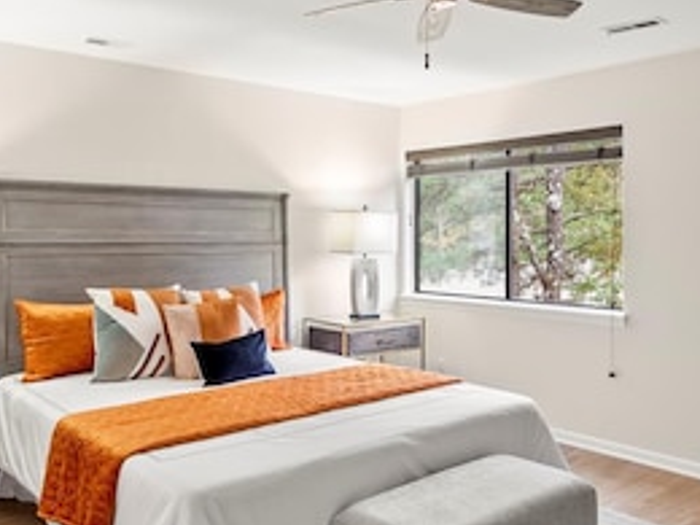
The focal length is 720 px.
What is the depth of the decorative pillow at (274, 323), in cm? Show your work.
Edge pixels: (272, 289), (276, 351)
Real size ≈ 39.8 cm
Size in the image = √((276 − 272)² + (351 − 289)²) = 62 px
Depth = focal length × real size / size in the image = 720 × 39.8 / 62 = 462.2 cm
